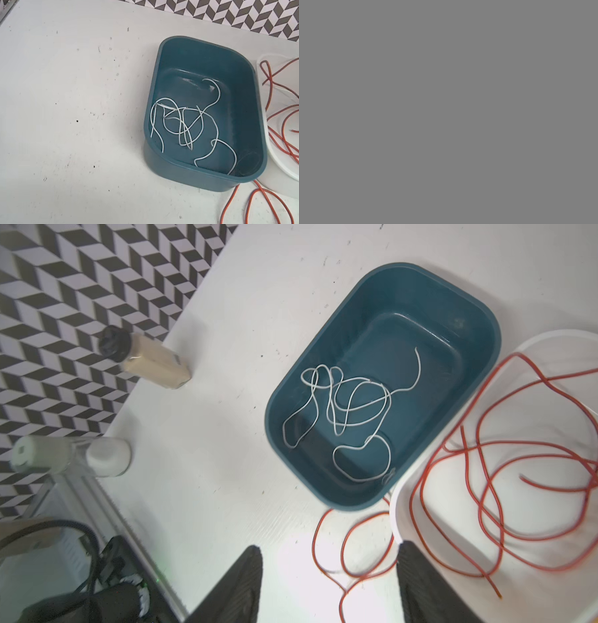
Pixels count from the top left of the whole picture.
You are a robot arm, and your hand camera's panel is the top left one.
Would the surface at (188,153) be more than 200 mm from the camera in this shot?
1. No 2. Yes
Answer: 2
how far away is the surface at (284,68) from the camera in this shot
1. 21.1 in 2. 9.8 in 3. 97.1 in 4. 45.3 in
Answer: 1
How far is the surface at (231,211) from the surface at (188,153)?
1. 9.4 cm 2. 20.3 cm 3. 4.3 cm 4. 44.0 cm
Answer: 1
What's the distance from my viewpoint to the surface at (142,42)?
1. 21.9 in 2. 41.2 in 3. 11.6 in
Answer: 1
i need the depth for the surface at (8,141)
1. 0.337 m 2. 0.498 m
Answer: 1
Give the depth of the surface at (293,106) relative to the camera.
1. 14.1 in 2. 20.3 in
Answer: 2
